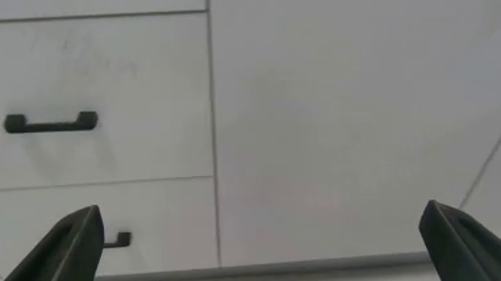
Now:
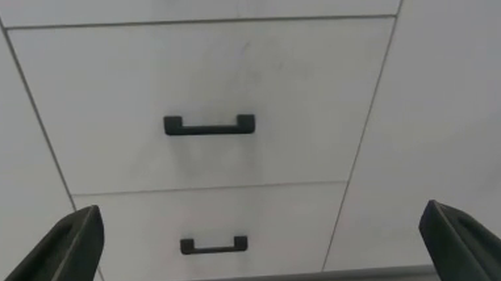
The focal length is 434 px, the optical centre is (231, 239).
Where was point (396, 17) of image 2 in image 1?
[207, 13]
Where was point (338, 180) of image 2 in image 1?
[204, 176]
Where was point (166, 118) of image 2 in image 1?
[8, 117]
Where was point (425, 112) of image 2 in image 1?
[271, 106]
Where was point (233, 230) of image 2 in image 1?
[116, 226]
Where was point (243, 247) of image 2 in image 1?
[126, 243]
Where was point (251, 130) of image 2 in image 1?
[92, 127]
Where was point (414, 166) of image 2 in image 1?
[279, 161]
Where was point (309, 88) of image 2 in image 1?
[142, 84]
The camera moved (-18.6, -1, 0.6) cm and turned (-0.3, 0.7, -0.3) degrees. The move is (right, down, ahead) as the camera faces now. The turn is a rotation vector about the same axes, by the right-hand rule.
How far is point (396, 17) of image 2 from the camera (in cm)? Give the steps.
Match in image 1: (207, 13)
Lens distortion: small
With the camera's turn undone = (207, 13) rotated by (0.3, -0.7, 0.3) degrees = (203, 10)
Disparity in x = 203 - 396 = -193 px
Pixels from centre = 203 - 231 = -28 px
Depth = (focal length * move right - pixels from centre * move ahead) / disparity = (434 * (-18.6) - (-28) * 0.6) / (-193) = (-8072.4 - (-16.8)) / (-193) = -8055.6 / (-193) = 41.7 cm
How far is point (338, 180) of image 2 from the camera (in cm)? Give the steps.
Match in image 1: (204, 176)
Lens distortion: small
With the camera's turn undone = (204, 176) rotated by (0.3, -0.7, 0.3) degrees = (199, 173)
Disparity in x = 199 - 338 = -139 px
Pixels from centre = 199 - 231 = -32 px
Depth = (focal length * move right - pixels from centre * move ahead) / disparity = (434 * (-18.6) - (-32) * 0.6) / (-139) = (-8072.4 - (-19.2)) / (-139) = -8053.2 / (-139) = 57.9 cm
